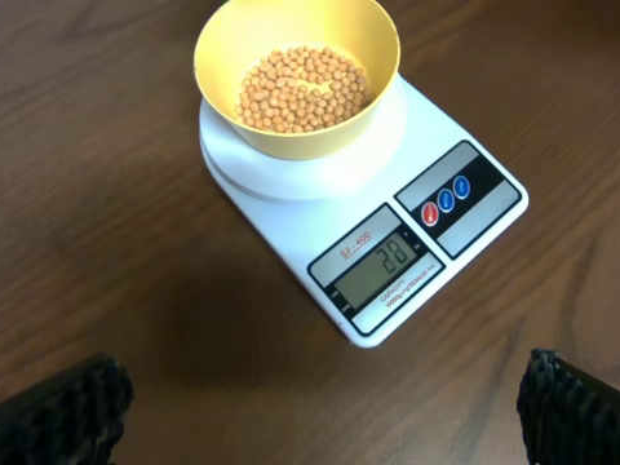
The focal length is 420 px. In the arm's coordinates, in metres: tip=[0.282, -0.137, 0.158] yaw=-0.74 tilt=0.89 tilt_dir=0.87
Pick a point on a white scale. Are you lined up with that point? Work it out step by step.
White scale: at (377, 215)
Spot straight below the gripper: (341, 408)
Error right in the image ≈ 0.025 m
Error up in the image ≈ 0.112 m
Image right, in the arm's axes = (cos(yaw), sin(yaw)) = (cos(-0.74), sin(-0.74)) = (0.738, -0.674)
Image up, in the arm's axes = (-sin(yaw), cos(yaw)) = (0.674, 0.738)
Move = error right × image right + error up × image up = 0.025 × (0.738, -0.674) + 0.112 × (0.674, 0.738) = (0.094, 0.066) m
Target = tip + move = (0.282, -0.137) + (0.094, 0.066) = (0.376, -0.071) m
Length of the move = √(0.094² + 0.066²) = 0.115 m
Lined up (within 0.02 m)? 0.115 ≥ 0.02, so no
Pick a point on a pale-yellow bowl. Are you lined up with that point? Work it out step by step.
Pale-yellow bowl: at (253, 26)
Spot straight below the gripper: (341, 408)
Error right in the image ≈ -0.053 m
Error up in the image ≈ 0.225 m
Image right, in the arm's axes = (cos(yaw), sin(yaw)) = (cos(-0.74), sin(-0.74)) = (0.738, -0.674)
Image up, in the arm's axes = (-sin(yaw), cos(yaw)) = (0.674, 0.738)
Move = error right × image right + error up × image up = -0.053 × (0.738, -0.674) + 0.225 × (0.674, 0.738) = (0.113, 0.202) m
Target = tip + move = (0.282, -0.137) + (0.113, 0.202) = (0.395, 0.065) m
Length of the move = √(0.113² + 0.202²) = 0.231 m
Lined up (within 0.02 m)? 0.231 ≥ 0.02, so no
